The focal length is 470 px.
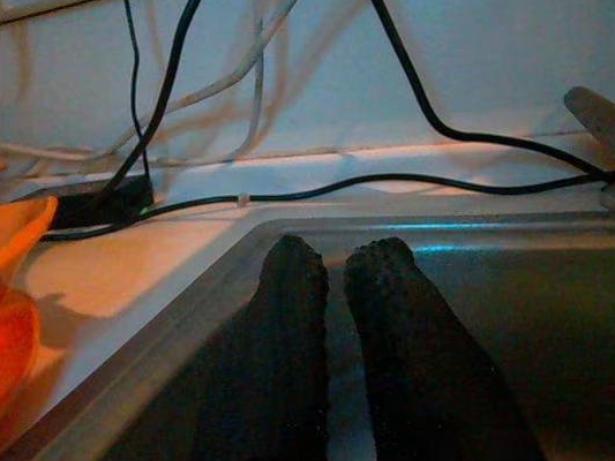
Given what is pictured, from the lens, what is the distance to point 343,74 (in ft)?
1.217

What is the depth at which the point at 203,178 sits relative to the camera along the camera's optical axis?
440 millimetres

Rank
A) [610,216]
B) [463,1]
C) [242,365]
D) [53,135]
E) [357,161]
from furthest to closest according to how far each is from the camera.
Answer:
1. [53,135]
2. [357,161]
3. [463,1]
4. [610,216]
5. [242,365]

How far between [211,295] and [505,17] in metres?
0.277

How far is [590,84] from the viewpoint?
31.6cm

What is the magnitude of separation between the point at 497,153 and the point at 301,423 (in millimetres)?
334

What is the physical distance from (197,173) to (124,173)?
0.073 meters

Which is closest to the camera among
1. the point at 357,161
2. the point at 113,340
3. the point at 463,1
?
the point at 113,340

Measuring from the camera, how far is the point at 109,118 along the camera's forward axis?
45.2 cm

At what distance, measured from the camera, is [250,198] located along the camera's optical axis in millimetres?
410

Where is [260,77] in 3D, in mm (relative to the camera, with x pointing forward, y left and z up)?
(381, 40, 129)

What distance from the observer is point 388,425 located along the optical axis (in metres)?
0.065

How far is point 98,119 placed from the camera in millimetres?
457

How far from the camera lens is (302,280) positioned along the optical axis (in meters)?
0.085

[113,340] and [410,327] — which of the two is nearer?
[410,327]

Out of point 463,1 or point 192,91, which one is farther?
point 192,91

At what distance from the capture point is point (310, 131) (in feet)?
1.312

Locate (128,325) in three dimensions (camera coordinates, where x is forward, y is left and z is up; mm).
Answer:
(253, 99, -53)

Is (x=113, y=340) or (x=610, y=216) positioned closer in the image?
(x=113, y=340)

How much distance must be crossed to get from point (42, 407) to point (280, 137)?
0.282 metres

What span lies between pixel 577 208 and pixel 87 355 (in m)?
0.309

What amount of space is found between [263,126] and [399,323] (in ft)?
1.187

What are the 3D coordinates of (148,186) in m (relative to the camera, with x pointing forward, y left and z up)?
(0.446, 0.157, 0.044)
